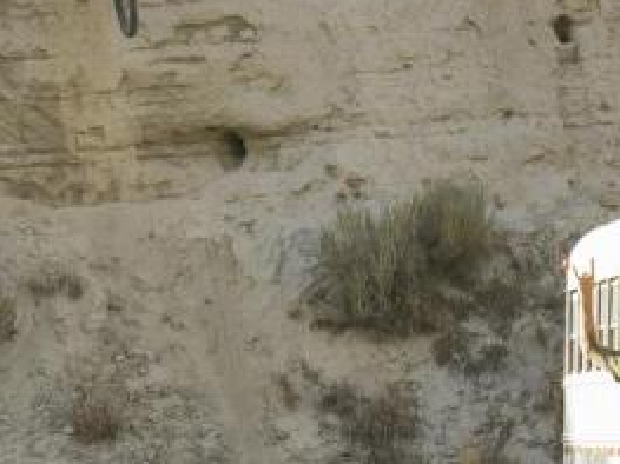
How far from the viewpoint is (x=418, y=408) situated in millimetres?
26230

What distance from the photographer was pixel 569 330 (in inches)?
840

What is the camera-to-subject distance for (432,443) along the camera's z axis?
25743 mm

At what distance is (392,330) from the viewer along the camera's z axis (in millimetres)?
27030

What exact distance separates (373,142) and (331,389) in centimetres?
365

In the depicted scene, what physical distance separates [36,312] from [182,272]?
1744 mm

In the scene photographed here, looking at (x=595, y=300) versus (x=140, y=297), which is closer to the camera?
(x=595, y=300)

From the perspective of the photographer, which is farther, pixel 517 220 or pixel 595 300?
pixel 517 220

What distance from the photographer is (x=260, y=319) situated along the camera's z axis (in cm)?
2741

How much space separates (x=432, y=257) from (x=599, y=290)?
8.56 metres

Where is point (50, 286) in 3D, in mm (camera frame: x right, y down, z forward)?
(-2869, 601, 27569)

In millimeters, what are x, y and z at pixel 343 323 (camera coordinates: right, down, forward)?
(355, 994, 27096)

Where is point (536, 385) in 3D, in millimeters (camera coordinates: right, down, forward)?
(2371, 1606, 26412)

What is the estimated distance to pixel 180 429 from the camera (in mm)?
25940

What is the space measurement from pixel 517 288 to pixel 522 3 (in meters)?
3.99

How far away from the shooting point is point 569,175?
28926mm

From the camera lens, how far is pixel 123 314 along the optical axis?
2740 centimetres

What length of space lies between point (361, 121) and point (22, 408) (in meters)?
5.59

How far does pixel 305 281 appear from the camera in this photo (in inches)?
1085

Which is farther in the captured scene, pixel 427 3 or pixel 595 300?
pixel 427 3

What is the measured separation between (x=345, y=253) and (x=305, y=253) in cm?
75
